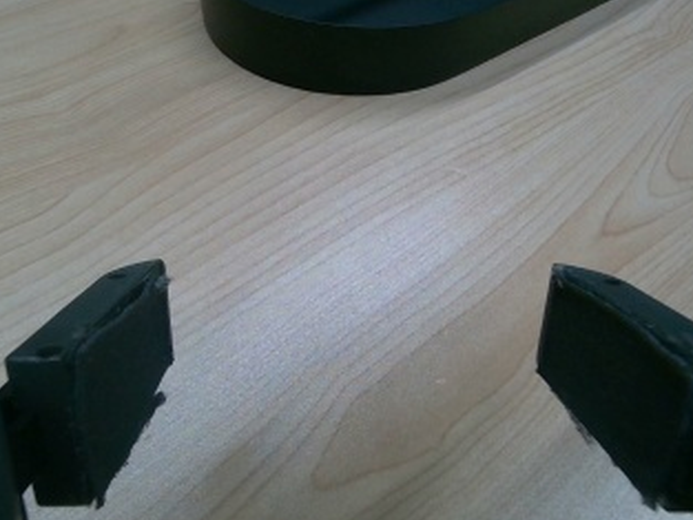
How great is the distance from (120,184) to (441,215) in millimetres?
117

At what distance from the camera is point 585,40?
0.808 ft

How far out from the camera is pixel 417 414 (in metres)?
0.13

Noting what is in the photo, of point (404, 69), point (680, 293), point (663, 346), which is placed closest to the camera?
point (663, 346)

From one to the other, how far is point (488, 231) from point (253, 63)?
124mm

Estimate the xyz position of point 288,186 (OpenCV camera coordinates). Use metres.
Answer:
(-0.021, -0.027, 0.176)

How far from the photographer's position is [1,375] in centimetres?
12.6

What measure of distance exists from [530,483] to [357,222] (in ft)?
0.30

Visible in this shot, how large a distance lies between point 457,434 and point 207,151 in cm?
13.3

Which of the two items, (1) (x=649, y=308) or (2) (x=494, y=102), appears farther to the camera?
(2) (x=494, y=102)

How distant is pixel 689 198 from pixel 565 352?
5.39 inches

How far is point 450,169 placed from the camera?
7.33 inches

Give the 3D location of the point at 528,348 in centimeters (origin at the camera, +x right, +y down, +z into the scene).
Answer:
(5.3, 2.6, 14.5)

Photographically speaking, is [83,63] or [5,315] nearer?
[5,315]

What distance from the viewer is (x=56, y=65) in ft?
0.68

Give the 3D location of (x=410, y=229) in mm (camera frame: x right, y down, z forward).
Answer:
(22, -11, 168)

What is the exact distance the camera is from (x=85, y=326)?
0.07 metres

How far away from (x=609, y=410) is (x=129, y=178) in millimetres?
163

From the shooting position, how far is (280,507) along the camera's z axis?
11.5 centimetres

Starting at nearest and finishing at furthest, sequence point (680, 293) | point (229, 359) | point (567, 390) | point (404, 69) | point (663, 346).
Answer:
1. point (663, 346)
2. point (567, 390)
3. point (229, 359)
4. point (680, 293)
5. point (404, 69)

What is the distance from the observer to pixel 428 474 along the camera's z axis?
122mm

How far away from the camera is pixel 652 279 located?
163 millimetres

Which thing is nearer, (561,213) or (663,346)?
(663,346)
